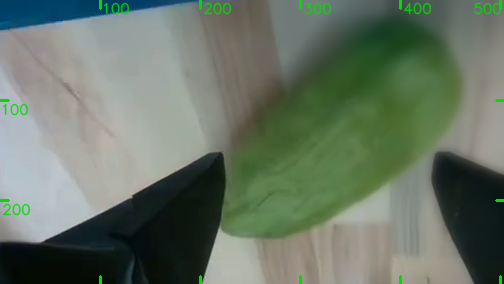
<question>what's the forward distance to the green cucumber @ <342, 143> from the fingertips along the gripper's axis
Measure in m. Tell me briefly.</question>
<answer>Still 0.010 m.</answer>
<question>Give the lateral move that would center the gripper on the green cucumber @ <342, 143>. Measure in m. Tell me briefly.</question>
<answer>Looks like 0.005 m to the right.</answer>
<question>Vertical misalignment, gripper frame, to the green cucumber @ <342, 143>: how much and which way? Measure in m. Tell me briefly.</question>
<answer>Roughly 0.005 m up.</answer>
